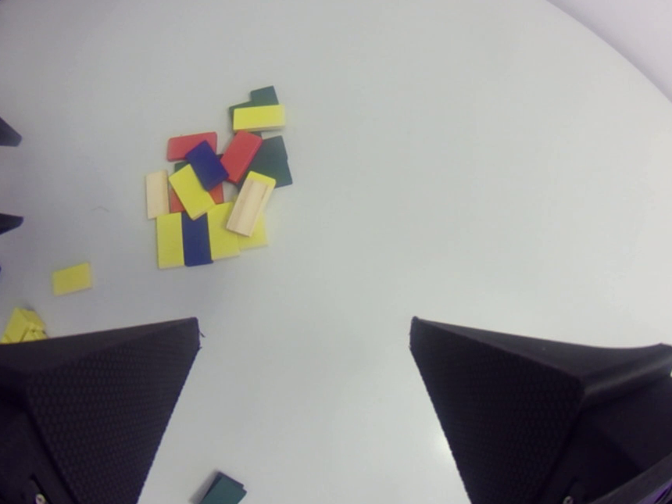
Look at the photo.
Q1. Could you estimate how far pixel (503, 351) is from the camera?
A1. 68 mm

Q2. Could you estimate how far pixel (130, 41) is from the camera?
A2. 300 mm

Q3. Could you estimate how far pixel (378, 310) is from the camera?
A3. 250 mm

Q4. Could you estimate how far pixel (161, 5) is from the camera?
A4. 316 mm

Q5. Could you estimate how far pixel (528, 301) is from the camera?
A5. 258 mm

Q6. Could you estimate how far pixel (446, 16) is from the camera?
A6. 327 mm

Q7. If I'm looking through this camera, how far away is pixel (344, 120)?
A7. 284 mm

